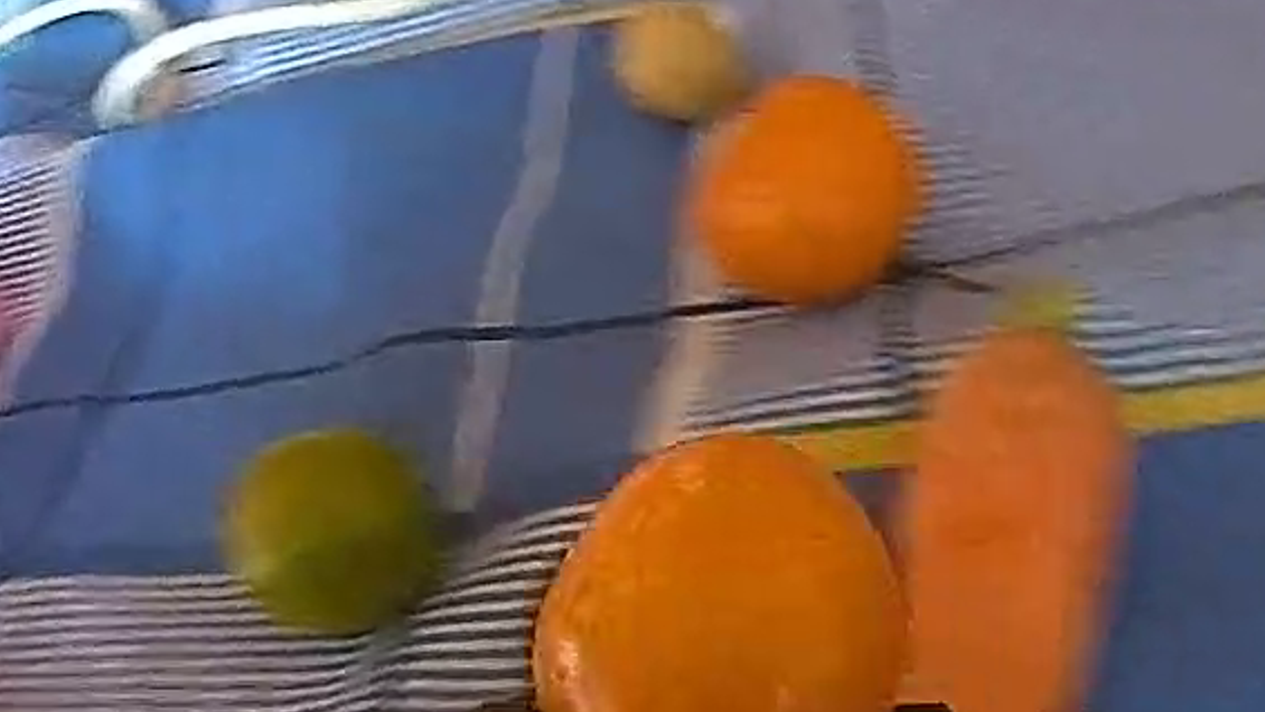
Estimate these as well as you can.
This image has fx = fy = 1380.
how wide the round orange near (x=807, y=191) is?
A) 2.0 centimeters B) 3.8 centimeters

B) 3.8 centimeters

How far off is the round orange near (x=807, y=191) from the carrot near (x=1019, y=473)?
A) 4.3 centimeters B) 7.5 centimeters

B) 7.5 centimeters

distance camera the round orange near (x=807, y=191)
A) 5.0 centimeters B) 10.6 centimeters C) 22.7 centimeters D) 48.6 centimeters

C) 22.7 centimeters

